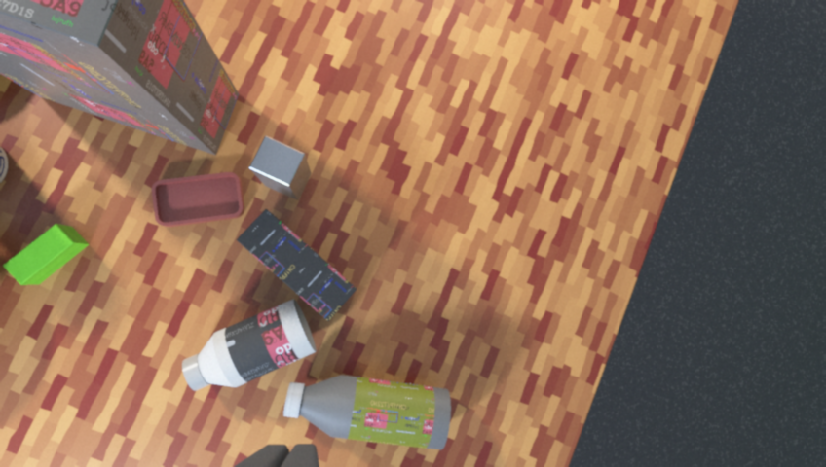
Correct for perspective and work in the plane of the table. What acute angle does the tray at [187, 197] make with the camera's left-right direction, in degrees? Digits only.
9
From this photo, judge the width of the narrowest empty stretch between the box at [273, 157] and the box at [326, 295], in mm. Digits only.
24
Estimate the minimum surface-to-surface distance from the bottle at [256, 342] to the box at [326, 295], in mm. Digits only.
9
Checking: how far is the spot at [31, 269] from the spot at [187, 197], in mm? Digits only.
141
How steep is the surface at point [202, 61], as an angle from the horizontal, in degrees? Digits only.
90
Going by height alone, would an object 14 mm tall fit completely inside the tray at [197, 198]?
No
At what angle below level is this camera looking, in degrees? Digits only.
81
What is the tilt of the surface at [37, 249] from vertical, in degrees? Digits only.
90
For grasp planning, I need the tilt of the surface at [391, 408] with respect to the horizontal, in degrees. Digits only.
21
